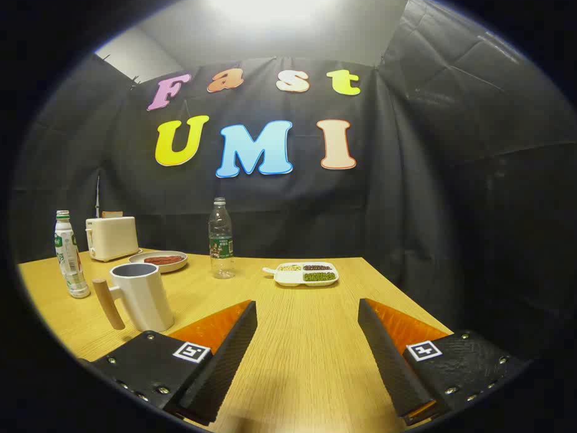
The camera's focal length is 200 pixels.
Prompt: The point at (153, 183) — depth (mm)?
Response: 868 millimetres

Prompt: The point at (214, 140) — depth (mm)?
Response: 863 millimetres

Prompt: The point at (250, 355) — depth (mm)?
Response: 182 millimetres

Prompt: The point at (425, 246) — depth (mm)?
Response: 647 millimetres

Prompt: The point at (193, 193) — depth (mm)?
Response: 855 millimetres

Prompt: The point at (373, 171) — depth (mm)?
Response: 795 millimetres

